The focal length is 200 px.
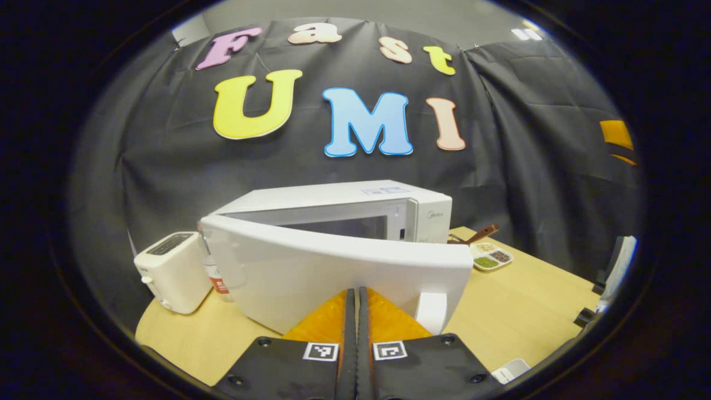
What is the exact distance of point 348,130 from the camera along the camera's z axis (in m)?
0.669

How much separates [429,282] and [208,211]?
70.3cm

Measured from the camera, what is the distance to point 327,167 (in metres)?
0.670

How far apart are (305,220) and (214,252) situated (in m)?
0.160

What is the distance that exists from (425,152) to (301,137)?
51.1 cm

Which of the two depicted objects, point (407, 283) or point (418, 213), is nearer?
point (407, 283)

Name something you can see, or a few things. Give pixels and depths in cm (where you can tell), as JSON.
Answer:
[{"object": "wooden table", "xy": [523, 307]}, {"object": "microwave door", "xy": [331, 271], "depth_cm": 15.2}, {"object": "white door handle", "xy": [431, 312], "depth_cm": 10.8}, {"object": "small divided dish", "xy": [490, 256], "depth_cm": 50.3}, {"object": "white toaster", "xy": [172, 270]}, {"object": "white ribbed tray", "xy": [511, 369]}]

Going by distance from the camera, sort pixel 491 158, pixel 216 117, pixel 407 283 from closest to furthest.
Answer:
pixel 407 283 < pixel 216 117 < pixel 491 158

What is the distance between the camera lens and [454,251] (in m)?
0.131

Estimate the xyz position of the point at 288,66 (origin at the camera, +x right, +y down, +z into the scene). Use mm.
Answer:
(-263, -598, 547)

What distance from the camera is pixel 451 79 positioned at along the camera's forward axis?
79.6 cm

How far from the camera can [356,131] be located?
0.678 metres

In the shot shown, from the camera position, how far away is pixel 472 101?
83.8 cm

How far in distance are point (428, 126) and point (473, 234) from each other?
57.4 centimetres

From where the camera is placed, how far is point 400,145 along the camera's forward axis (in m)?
0.732

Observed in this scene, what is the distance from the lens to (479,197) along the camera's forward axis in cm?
83.9

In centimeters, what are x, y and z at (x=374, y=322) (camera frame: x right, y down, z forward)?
(1.1, 8.3, 9.2)
